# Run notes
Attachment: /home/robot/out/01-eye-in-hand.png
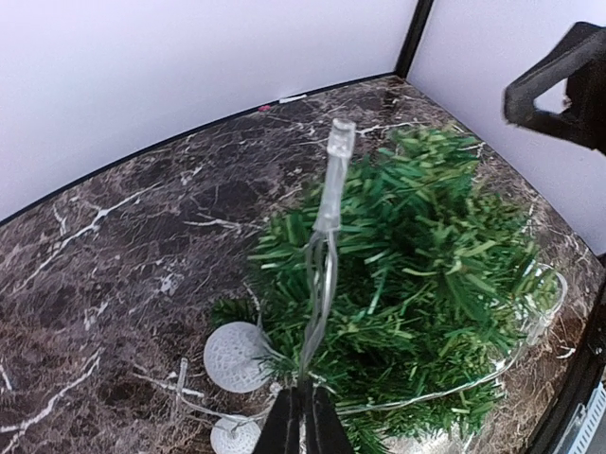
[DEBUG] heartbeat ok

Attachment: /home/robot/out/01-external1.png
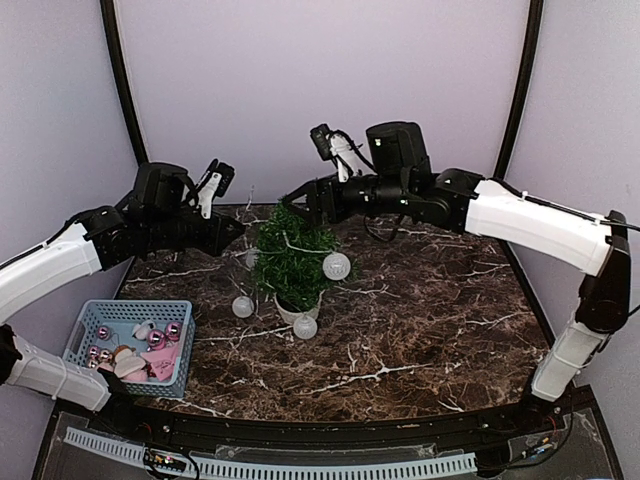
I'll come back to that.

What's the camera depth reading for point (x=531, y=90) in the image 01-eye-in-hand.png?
~101 millimeters.
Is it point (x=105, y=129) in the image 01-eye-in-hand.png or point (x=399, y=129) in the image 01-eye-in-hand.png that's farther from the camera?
Point (x=399, y=129) in the image 01-eye-in-hand.png.
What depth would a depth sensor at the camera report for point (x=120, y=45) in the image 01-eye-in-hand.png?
~368 millimeters.
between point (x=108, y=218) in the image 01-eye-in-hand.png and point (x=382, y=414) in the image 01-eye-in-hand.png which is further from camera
Point (x=108, y=218) in the image 01-eye-in-hand.png.
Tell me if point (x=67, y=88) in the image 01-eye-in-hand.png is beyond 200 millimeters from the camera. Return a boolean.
True
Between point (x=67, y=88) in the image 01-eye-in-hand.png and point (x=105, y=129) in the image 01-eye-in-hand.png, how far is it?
~102 millimeters.
